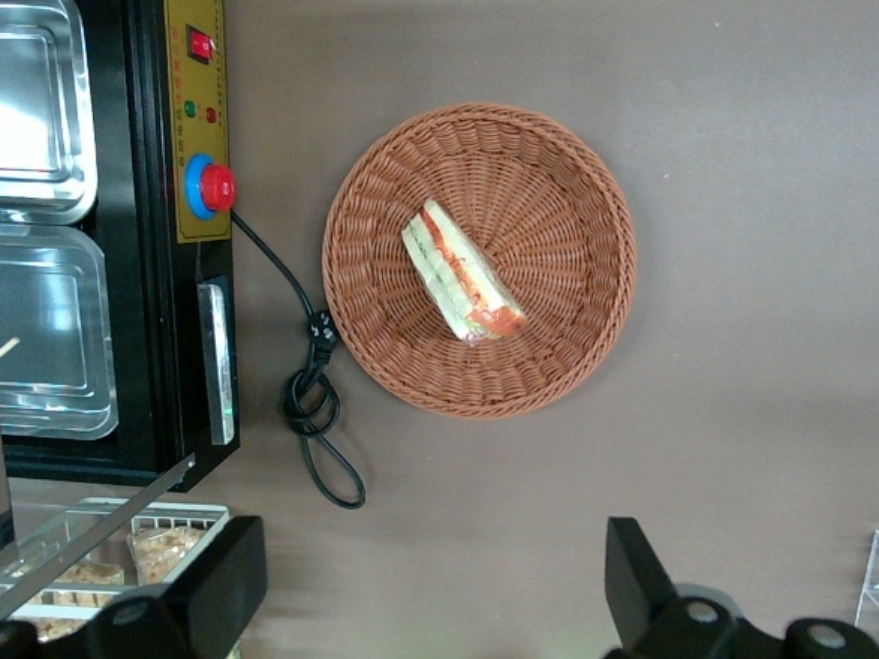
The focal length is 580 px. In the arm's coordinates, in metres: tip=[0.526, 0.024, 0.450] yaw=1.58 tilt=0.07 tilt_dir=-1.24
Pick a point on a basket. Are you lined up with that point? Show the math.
Basket: at (569, 198)
Going straight down, the gripper lands at: (493, 327)
Error right in the picture ≈ 0.070 m
Error up in the picture ≈ 0.110 m
Picture right, in the arm's axes = (cos(yaw), sin(yaw)) = (cos(1.58), sin(1.58)) = (-0.009, 1.000)
Picture up, in the arm's axes = (-sin(yaw), cos(yaw)) = (-1.000, -0.009)
Move = error right × picture right + error up × picture up = 0.070 × (-0.009, 1.000) + 0.110 × (-1.000, -0.009) = (-0.111, 0.069) m
New position = tip + move = (0.526, 0.024) + (-0.111, 0.069) = (0.415, 0.093) m
Length of the move = √((-0.111)² + 0.069²) = 0.131 m
Lined up (within 0.02 m)? 0.131 ≥ 0.02, so no
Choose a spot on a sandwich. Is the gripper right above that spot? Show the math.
Sandwich: at (460, 271)
Going straight down, the gripper lands at: (493, 327)
Error right in the picture ≈ -0.028 m
Error up in the picture ≈ 0.046 m
Picture right, in the arm's axes = (cos(yaw), sin(yaw)) = (cos(1.58), sin(1.58)) = (-0.009, 1.000)
Picture up, in the arm's axes = (-sin(yaw), cos(yaw)) = (-1.000, -0.009)
Move = error right × picture right + error up × picture up = -0.028 × (-0.009, 1.000) + 0.046 × (-1.000, -0.009) = (-0.046, -0.028) m
New position = tip + move = (0.526, 0.024) + (-0.046, -0.028) = (0.480, -0.004) m
Length of the move = √((-0.046)² + (-0.028)²) = 0.054 m
Lined up (within 0.02 m)? 0.054 ≥ 0.02, so no
